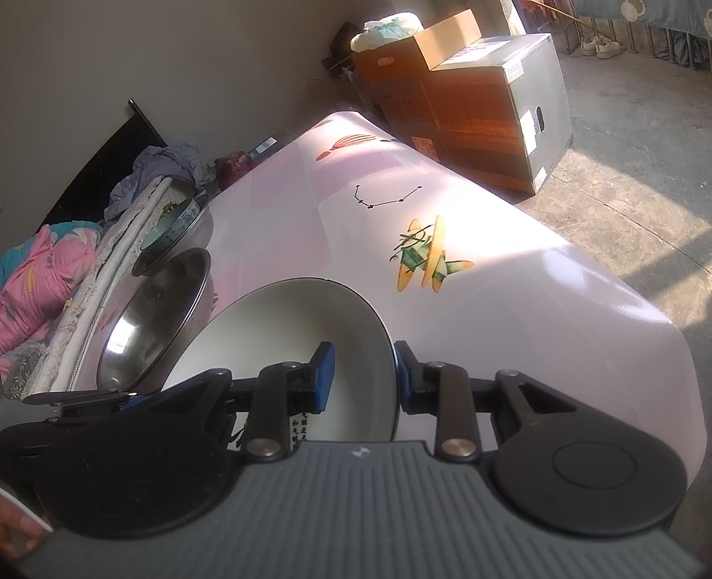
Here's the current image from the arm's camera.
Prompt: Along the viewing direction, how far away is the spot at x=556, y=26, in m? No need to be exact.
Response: 1.51 m.

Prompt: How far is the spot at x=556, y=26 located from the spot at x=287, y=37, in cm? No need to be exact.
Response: 180 cm.

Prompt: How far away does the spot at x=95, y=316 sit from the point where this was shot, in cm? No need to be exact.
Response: 65 cm.

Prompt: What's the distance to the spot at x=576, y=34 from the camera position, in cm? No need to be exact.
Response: 145 cm.

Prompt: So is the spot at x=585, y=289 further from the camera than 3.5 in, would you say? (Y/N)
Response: Y.

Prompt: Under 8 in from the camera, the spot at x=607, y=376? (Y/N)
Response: Y.

